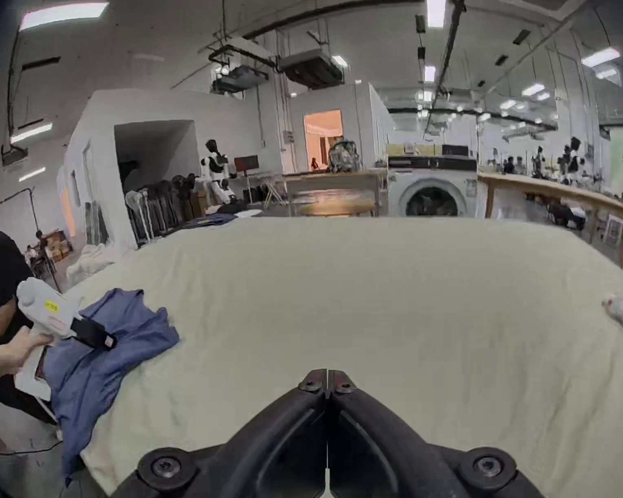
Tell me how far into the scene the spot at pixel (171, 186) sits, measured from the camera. 4483 millimeters.
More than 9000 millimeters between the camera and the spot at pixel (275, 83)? No.
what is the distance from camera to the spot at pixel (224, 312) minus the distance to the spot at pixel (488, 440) 303 millimeters.
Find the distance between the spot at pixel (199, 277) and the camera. 596 millimeters.
